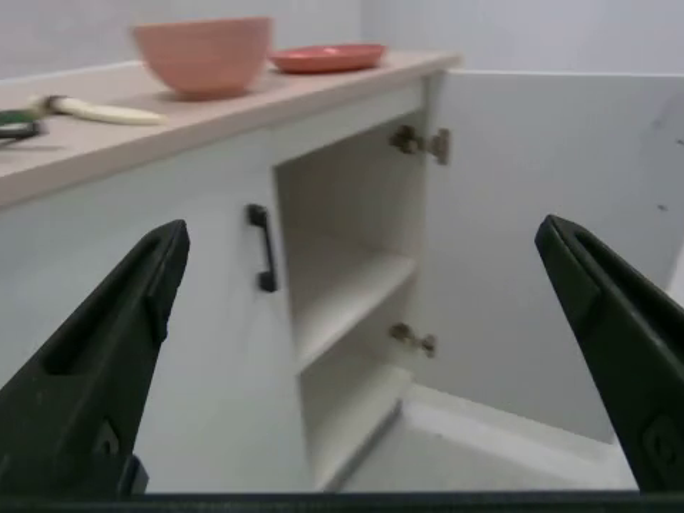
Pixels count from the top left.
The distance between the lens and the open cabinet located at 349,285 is 876 mm.
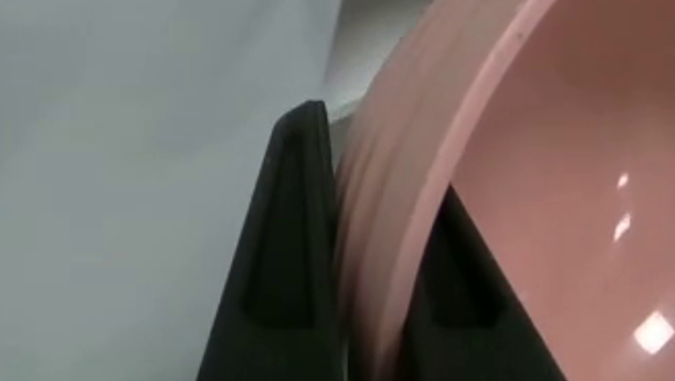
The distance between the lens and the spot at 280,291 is 85 mm.
